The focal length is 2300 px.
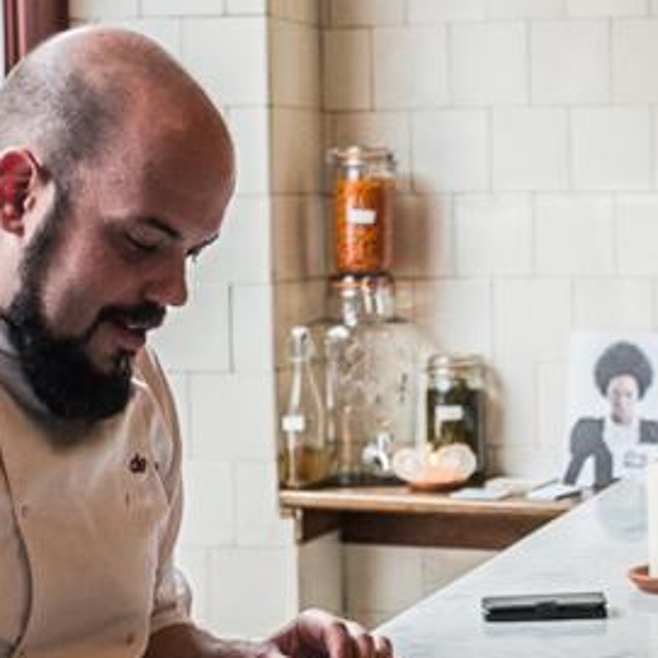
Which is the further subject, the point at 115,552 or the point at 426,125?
the point at 426,125

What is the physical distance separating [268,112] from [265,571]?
2.77ft

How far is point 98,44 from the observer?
218 centimetres

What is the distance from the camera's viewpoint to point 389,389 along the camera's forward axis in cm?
439

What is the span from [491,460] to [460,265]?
0.38 m

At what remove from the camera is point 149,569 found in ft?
7.76

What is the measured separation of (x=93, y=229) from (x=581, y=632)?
2.54 feet

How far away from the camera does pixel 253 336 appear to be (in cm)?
422

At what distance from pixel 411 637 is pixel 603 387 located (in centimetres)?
179

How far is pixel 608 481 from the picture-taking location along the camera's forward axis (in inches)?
167

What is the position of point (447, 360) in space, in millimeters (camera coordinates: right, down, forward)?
(223, 59, 4312)

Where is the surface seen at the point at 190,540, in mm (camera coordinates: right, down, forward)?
(-259, 395, 4304)

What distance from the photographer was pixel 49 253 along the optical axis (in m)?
2.16

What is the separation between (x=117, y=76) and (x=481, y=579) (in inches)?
39.5

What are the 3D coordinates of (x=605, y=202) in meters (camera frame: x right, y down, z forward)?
(0.52, -0.23, 4.29)

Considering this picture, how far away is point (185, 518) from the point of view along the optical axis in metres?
4.30

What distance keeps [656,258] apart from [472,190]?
37 cm

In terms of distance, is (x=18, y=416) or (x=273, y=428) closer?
(x=18, y=416)

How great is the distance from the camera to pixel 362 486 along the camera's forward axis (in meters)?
4.29

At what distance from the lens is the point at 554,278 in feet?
14.2
